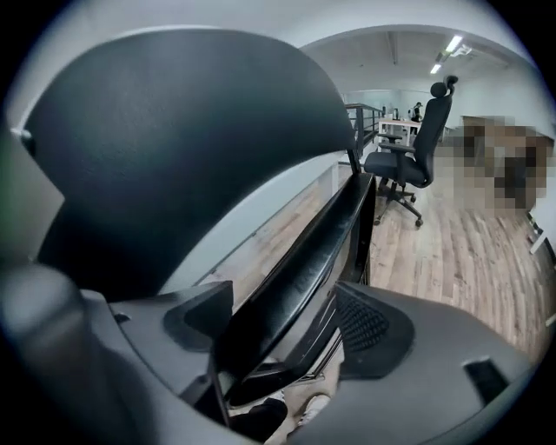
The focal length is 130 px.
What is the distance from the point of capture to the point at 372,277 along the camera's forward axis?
66.4 centimetres

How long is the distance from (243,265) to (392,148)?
1.32m

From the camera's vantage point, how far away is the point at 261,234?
120.4 centimetres

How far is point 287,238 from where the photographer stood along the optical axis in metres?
1.11

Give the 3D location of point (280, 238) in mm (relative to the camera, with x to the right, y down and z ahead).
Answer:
(0, 170, 1122)

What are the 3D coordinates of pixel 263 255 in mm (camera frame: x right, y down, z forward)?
(-132, 289, 1020)

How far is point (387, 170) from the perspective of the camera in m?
0.76

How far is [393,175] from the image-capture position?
73.7 centimetres

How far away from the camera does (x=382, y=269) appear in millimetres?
674

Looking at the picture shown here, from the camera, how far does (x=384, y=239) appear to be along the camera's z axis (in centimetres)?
82.9

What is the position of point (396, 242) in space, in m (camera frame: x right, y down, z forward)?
(0.859, 0.178, 0.775)

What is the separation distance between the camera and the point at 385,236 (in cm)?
84.1

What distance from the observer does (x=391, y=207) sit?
3.435ft
